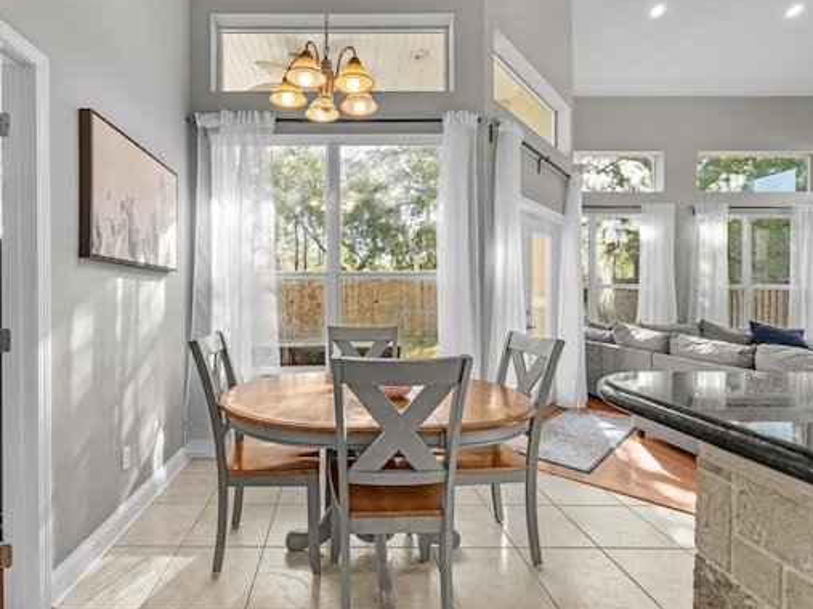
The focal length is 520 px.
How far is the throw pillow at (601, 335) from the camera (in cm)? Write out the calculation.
Endpoints: (584, 332), (613, 336)
Actual size ≈ 32.2 cm
Apparent size = √((613 − 584)² + (336 − 332)²) = 29 px
Distance from the camera = focal length × actual size / apparent size = 520 × 32.2 / 29 = 577.4 cm
